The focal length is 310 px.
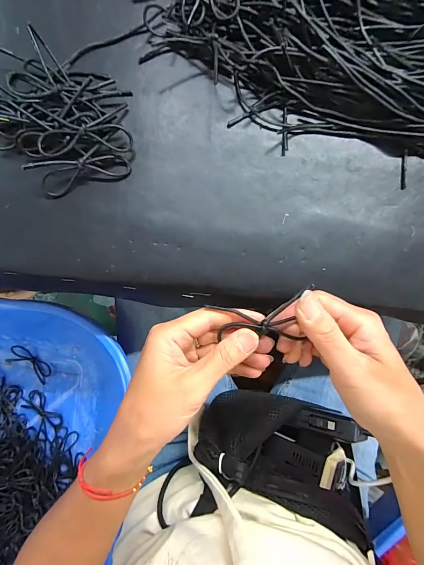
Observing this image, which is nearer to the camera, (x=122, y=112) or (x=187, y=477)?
(x=122, y=112)

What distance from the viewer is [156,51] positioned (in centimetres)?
27.2

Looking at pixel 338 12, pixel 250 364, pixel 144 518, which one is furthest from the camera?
pixel 144 518

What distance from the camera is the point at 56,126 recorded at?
0.252 m

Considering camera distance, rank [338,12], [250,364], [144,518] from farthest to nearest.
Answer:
[144,518] > [338,12] > [250,364]

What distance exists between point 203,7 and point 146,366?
286 millimetres

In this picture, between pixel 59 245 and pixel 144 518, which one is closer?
pixel 59 245

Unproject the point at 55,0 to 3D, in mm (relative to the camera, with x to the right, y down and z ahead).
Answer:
(-134, -241, 271)

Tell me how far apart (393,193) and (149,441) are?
294 millimetres

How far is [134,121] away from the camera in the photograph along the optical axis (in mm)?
268

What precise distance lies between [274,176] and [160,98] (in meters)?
0.121

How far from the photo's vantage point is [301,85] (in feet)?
0.869

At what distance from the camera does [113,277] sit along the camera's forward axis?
0.267 meters

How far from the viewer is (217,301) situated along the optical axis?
281 millimetres

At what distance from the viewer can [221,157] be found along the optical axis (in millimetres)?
276

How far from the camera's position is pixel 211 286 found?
277 mm

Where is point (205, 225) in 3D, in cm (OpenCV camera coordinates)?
(-0.6, -5.0, 27.2)

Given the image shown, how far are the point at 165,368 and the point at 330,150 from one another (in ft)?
0.783

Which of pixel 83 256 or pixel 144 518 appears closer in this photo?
pixel 83 256

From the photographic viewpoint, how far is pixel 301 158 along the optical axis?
0.923 ft

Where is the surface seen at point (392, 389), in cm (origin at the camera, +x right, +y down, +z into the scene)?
(10.9, 6.5, 18.4)

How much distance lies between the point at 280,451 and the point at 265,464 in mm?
22

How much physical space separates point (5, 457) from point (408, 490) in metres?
0.539
